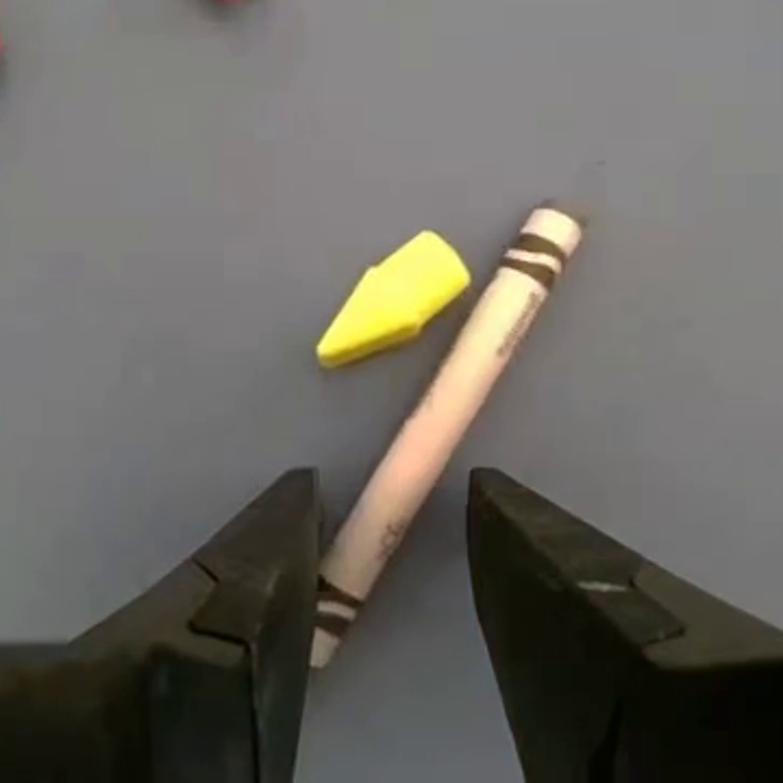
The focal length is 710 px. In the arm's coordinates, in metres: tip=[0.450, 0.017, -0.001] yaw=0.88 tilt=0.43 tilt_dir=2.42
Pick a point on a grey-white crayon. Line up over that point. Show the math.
Grey-white crayon: at (449, 403)
Spot straight below the gripper: (395, 509)
Error right in the image ≈ 0.009 m
Error up in the image ≈ 0.016 m
Image right, in the arm's axes = (cos(yaw), sin(yaw)) = (cos(0.88), sin(0.88)) = (0.637, 0.771)
Image up, in the arm's axes = (-sin(yaw), cos(yaw)) = (-0.771, 0.637)
Move = error right × image right + error up × image up = 0.009 × (0.637, 0.771) + 0.016 × (-0.771, 0.637) = (-0.007, 0.017) m
Target = tip + move = (0.450, 0.017) + (-0.007, 0.017) = (0.443, 0.034) m
Distance to move = √((-0.007)² + 0.017²) = 0.018 m
Already lined up (within 0.02 m)? 0.018 < 0.02, so yes
